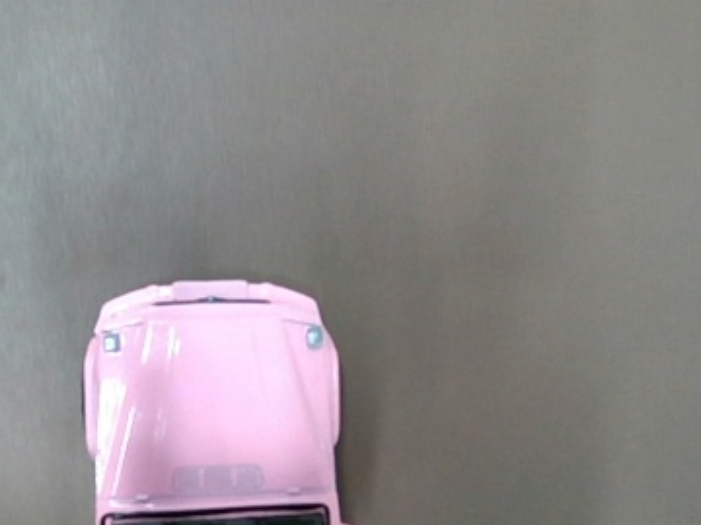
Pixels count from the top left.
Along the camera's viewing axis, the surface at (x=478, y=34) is 181 mm out.
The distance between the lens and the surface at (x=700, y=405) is 189 mm.
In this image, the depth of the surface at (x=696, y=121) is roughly 190 mm.
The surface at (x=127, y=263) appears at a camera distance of 164 mm.
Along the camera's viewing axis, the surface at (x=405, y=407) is 175 mm out.
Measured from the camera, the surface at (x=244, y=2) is 171 mm away.
